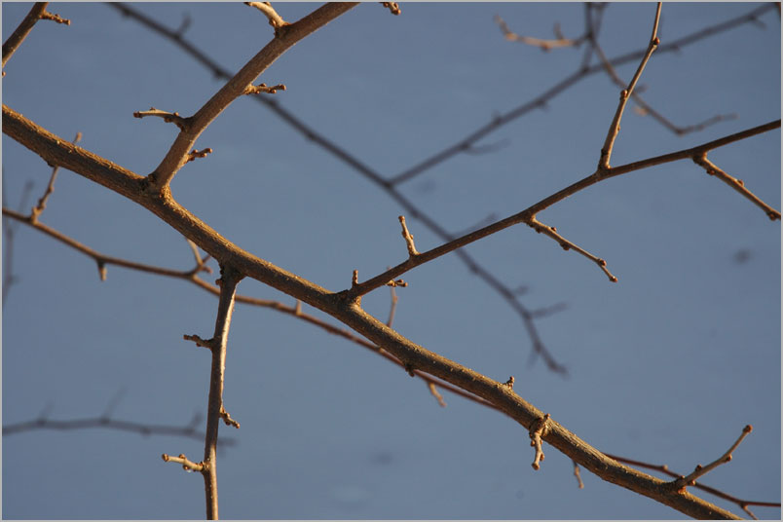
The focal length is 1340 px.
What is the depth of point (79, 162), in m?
0.48
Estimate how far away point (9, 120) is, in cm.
47.7
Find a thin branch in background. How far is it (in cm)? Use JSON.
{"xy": [646, 107], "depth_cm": 64.9}
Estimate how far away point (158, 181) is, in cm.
46.8
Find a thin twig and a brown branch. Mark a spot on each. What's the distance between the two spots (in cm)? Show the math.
Thin twig: pixel (539, 41), depth ≈ 65.2 cm
Brown branch: pixel (549, 202), depth ≈ 42.7 cm
Gap in the image plane ≈ 9.1 cm
Depth gap = 65.2 - 42.7 = 22.5 cm
Distance = √(gap in the image plane² + depth gap²) = √(9.1² + 22.5²) = 24.3 cm
